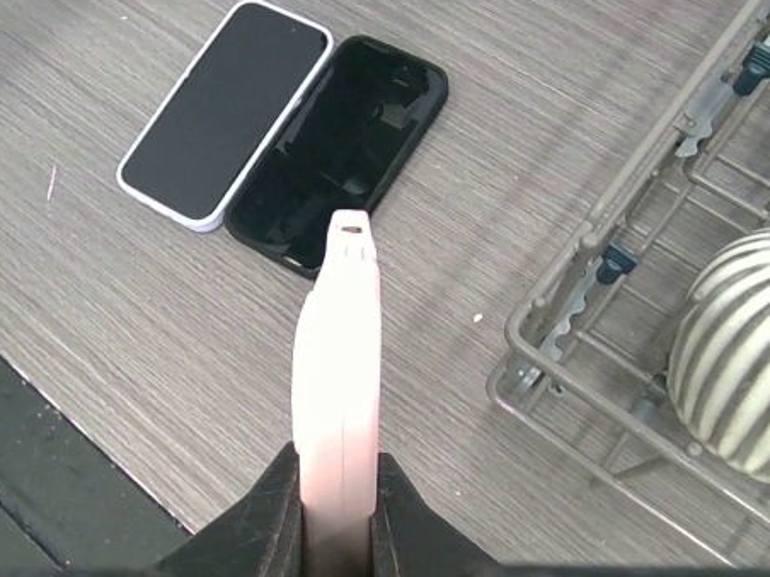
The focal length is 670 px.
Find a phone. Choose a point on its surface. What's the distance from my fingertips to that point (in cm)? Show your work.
Where the fingertips would meet: at (337, 466), depth ≈ 14.9 cm
Phone: at (229, 106), depth ≈ 40.1 cm
Ahead = object depth - fingertip depth = 40.1 - 14.9 = 25.2 cm
Right of the fingertips ≈ -7.0 cm
Down from the fingertips ≈ -18.7 cm
Total distance = √(ahead² + right² + down²) = √(25.2² + (-7.0)² + (-18.7)²) = 32.2 cm
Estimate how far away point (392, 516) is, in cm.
9.9
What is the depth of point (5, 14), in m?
0.451
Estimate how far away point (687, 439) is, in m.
0.324
